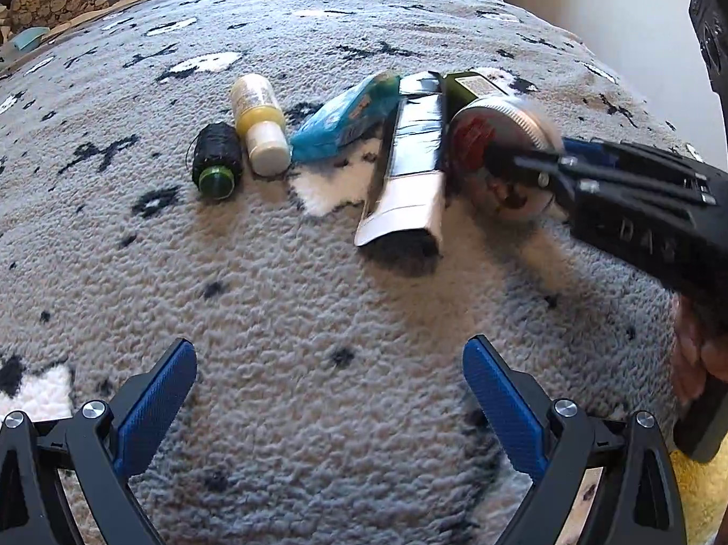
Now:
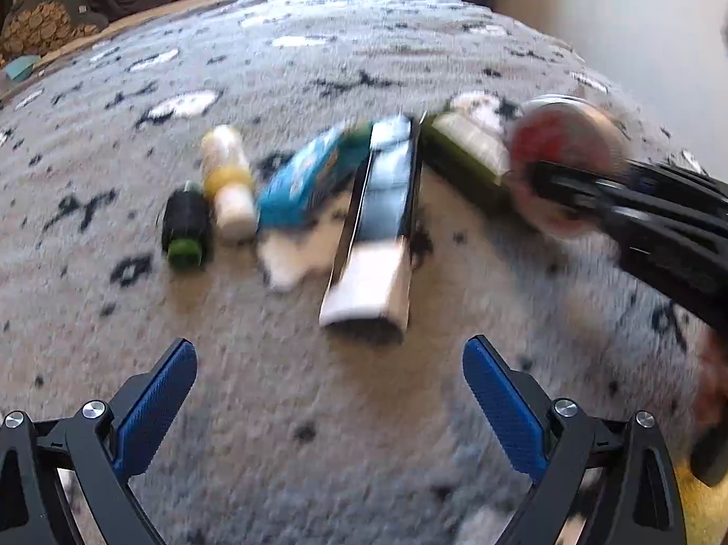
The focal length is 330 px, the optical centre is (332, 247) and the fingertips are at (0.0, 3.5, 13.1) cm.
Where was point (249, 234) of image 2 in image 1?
[282, 167]
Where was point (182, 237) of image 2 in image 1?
[216, 165]
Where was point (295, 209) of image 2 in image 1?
[329, 143]
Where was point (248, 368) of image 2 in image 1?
[281, 294]
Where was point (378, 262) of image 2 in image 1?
[415, 191]
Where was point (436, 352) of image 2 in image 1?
[468, 284]
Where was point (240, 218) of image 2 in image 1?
[274, 151]
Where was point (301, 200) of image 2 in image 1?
[336, 133]
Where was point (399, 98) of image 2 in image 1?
[420, 66]
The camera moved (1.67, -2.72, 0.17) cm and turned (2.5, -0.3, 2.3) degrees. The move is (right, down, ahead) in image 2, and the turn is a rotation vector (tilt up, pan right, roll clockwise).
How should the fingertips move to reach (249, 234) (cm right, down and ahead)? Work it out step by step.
Match in image 1: (282, 167)
Lens distortion: small
With the camera's turn undone = (282, 167) rotated by (-2.5, 0.3, -2.3) degrees = (281, 184)
Disparity in y = 184 - 234 = -50 px
Pixels from centre = 184 - 247 = -63 px
Depth = (focal length × move down - pixels from centre × move ahead) / disparity = (330 × (-2.72) - (-63) × 0.17) / (-50) = (-897.6 - (-10.71)) / (-50) = -886.89 / (-50) = 17.7 cm
Right of the camera = (x - centre x) × depth / focal length = (249 - 332) × 17.7 / 330 = -4.5 cm
Down from the camera = (y - centre y) × depth / focal length = (234 - 247) × 17.7 / 330 = -0.7 cm
Offset = (right, down, depth) - fingertips = (-4.5, -0.7, 17.7) - (0.0, 3.5, 13.1) = (-4.5, -4.2, 4.6) cm
Would the fingertips close on that exact spot? no
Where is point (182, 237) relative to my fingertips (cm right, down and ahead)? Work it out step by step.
Match in image 1: (216, 165)
Lens distortion: too large to triangulate
Estimated depth ≈ 15.6 cm
Right of the camera ≈ -7.7 cm
Down from the camera ≈ -0.5 cm
Offset = (right, down, depth) - fingertips = (-7.7, -0.5, 15.6) - (0.0, 3.5, 13.1) = (-7.7, -4.0, 2.5) cm
Would the fingertips close on that exact spot? no
